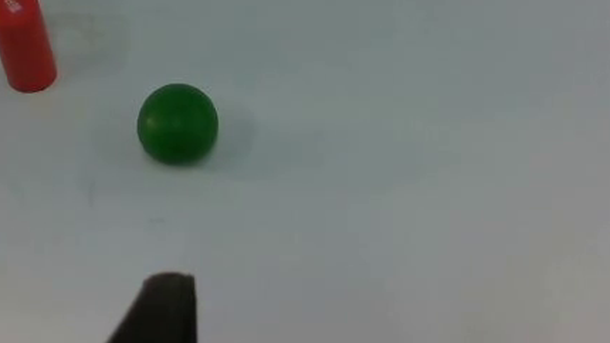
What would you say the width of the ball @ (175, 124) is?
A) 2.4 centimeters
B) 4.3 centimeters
B
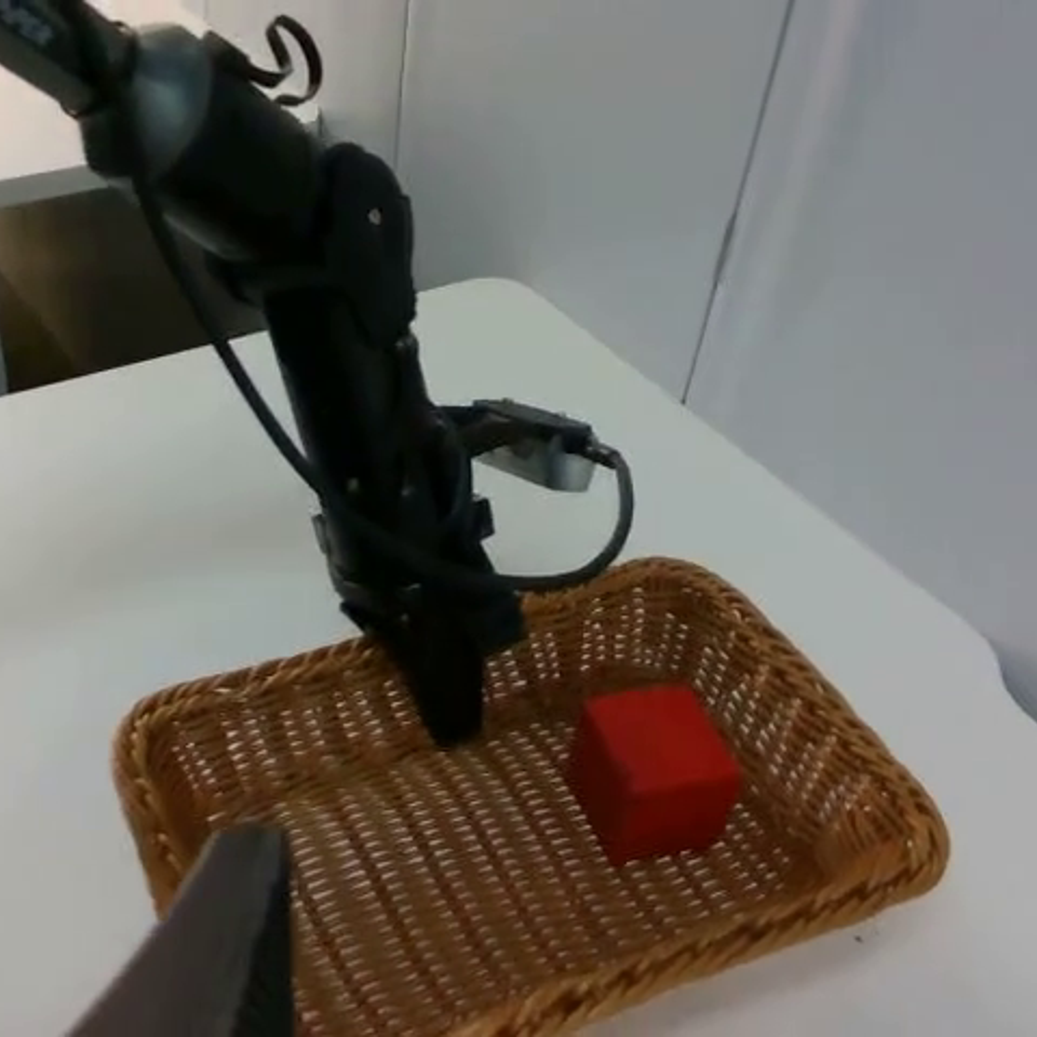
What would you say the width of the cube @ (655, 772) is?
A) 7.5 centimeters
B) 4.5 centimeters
A
